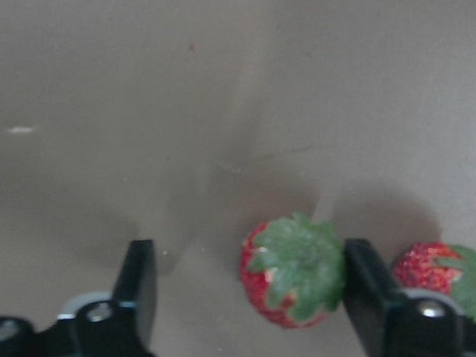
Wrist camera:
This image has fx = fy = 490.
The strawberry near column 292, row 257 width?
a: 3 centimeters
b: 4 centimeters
a
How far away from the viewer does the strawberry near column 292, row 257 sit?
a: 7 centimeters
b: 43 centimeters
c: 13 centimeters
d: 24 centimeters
c
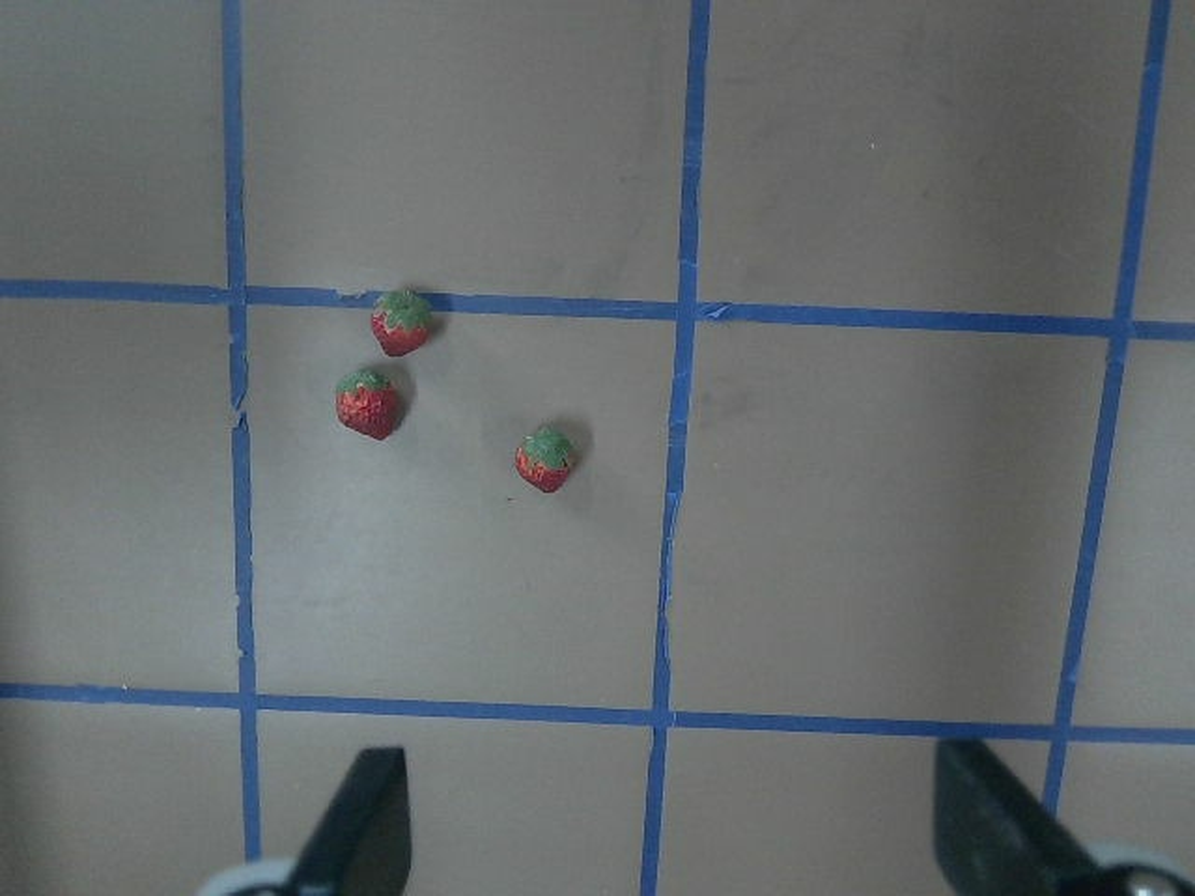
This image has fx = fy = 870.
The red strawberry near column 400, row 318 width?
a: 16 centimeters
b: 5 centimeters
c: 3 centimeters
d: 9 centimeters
c
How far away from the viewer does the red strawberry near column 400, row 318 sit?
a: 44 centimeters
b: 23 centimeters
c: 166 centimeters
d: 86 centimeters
a
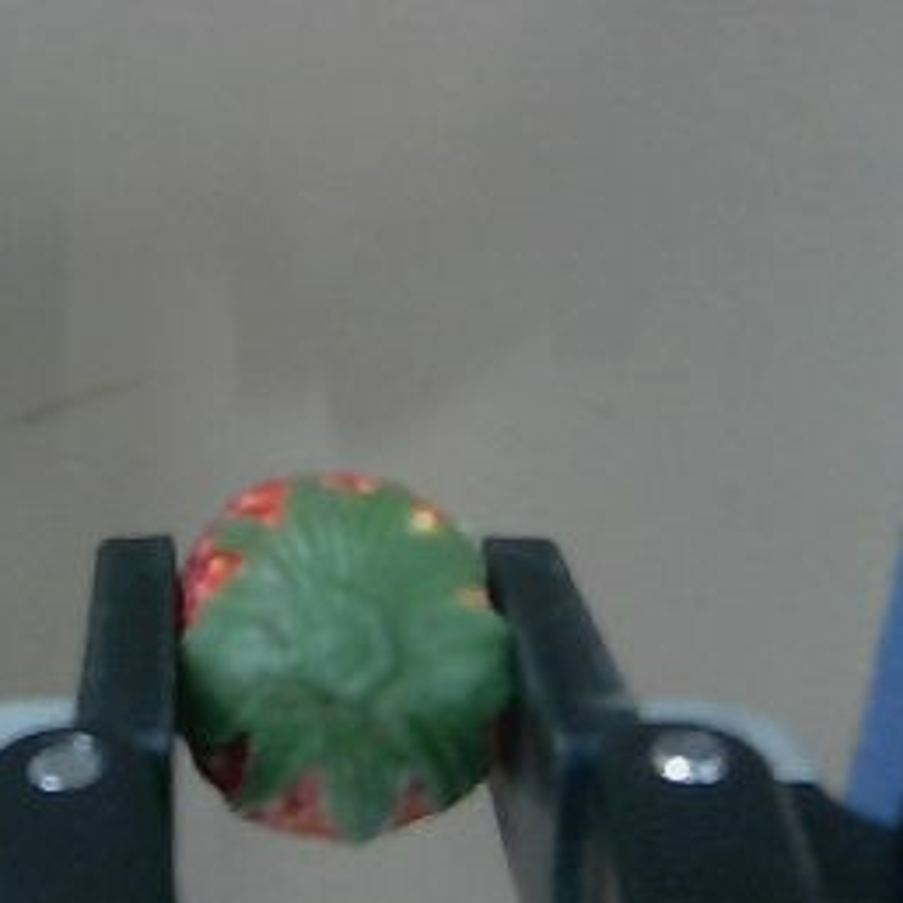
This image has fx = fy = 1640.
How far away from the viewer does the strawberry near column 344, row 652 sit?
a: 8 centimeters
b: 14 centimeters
b
